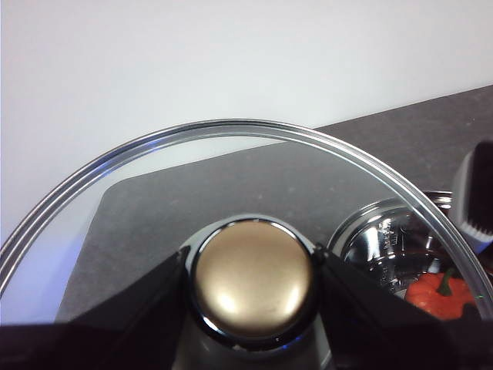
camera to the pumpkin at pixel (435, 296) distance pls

14.2 inches

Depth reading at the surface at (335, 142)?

7.4 inches

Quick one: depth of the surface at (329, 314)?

4.2 inches

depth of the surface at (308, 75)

30.4 inches

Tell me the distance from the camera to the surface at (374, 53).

29.7 inches

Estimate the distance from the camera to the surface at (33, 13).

25.3 inches

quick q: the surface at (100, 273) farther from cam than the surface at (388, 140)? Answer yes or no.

no

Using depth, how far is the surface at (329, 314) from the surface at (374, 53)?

30.0 inches

